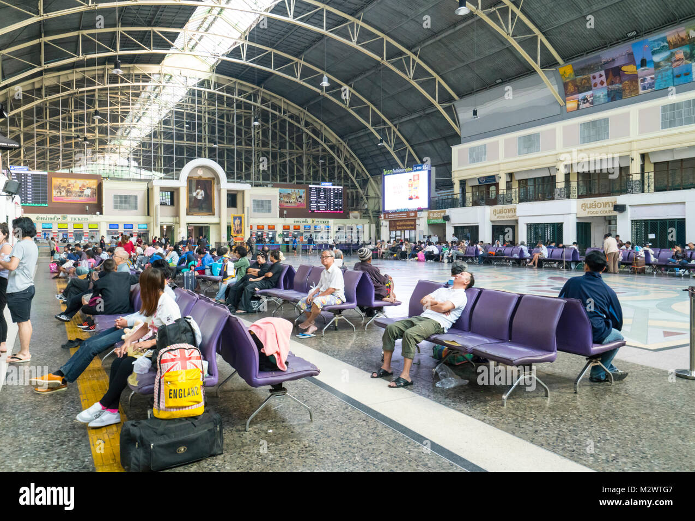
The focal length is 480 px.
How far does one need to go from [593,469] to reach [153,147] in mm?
48443

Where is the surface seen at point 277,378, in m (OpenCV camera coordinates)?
(-0.57, 0.97, 3.92)

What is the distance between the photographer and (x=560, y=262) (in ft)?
76.4

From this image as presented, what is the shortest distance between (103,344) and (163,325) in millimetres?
1564

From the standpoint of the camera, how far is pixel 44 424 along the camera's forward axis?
3.85 metres

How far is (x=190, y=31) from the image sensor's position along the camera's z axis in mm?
32089

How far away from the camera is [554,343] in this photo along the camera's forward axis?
14.7 feet

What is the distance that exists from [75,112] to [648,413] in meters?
48.1

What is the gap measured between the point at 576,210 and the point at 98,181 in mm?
38115

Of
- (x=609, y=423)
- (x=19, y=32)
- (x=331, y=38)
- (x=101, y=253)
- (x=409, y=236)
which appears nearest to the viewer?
(x=609, y=423)

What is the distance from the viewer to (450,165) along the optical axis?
39.4 meters

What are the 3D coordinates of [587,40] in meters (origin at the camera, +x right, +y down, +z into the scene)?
(12.79, -11.73, 25.48)

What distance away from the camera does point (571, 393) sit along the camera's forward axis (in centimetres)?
464

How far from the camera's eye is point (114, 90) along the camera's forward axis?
42897mm

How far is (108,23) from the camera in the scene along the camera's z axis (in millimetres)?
30666

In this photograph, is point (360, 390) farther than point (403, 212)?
No

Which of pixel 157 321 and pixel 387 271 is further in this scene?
pixel 387 271

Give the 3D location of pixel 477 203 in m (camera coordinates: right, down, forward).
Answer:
(9.68, -4.26, 35.66)

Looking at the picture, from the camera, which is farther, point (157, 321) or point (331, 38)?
point (331, 38)

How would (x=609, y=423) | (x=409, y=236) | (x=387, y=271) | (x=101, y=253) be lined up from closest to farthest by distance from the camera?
(x=609, y=423) → (x=101, y=253) → (x=387, y=271) → (x=409, y=236)

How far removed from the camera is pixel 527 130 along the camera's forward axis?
3146 cm

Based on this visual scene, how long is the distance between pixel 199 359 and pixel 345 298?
460 cm

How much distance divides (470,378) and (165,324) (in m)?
3.26
